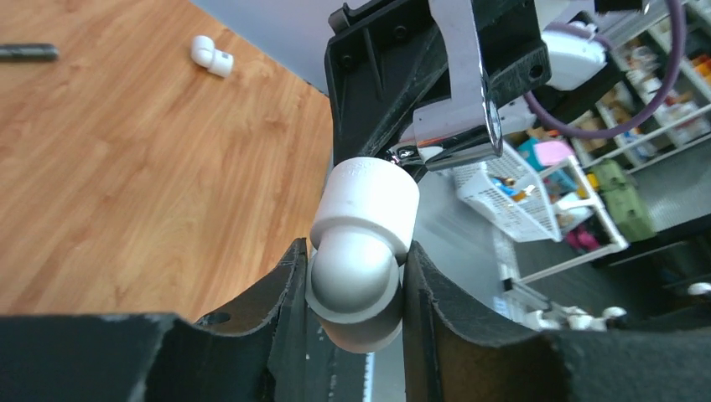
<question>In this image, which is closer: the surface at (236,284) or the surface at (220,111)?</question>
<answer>surface at (236,284)</answer>
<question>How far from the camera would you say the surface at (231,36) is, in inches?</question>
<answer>26</answer>
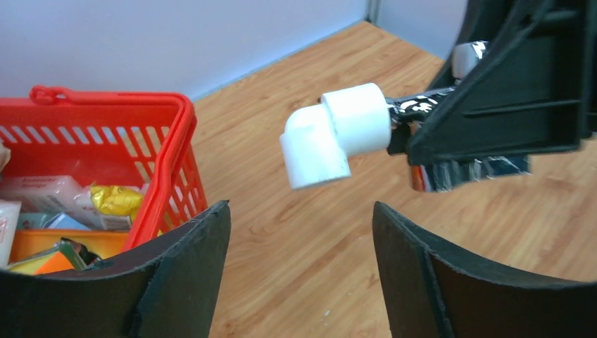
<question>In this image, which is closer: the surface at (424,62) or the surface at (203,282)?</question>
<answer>surface at (203,282)</answer>
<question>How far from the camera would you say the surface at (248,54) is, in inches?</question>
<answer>28</answer>
